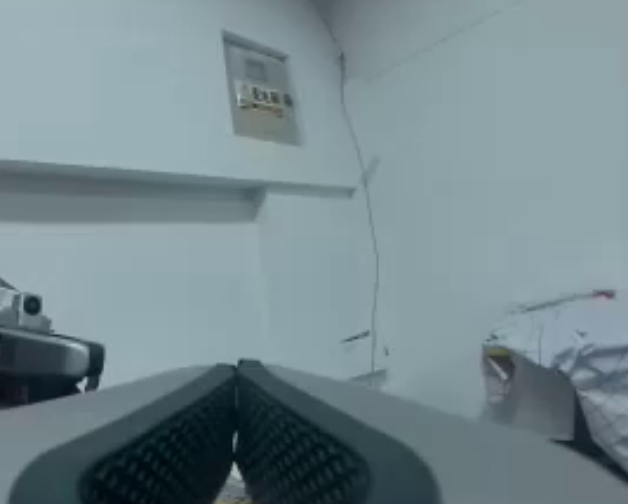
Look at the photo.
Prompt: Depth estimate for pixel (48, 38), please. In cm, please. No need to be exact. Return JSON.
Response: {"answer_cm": 85}

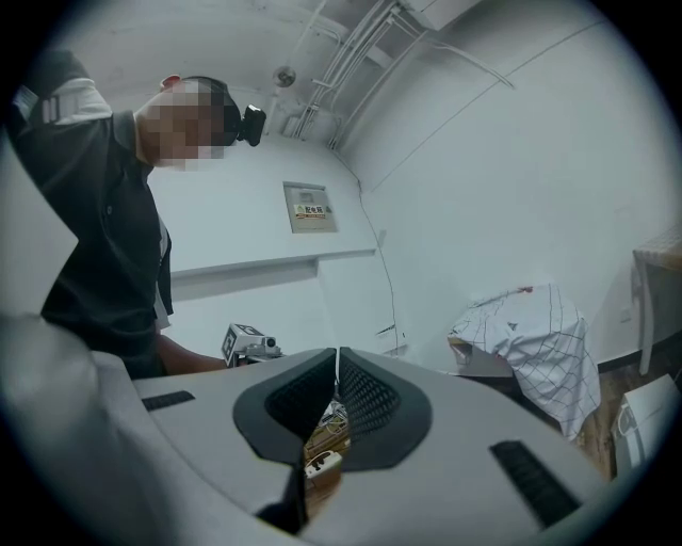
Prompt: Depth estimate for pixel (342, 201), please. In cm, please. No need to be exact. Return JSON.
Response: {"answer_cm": 163}

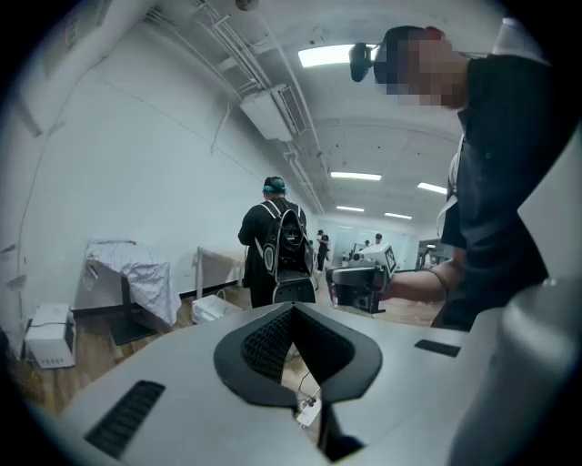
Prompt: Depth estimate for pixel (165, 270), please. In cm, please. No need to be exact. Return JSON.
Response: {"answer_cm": 81}

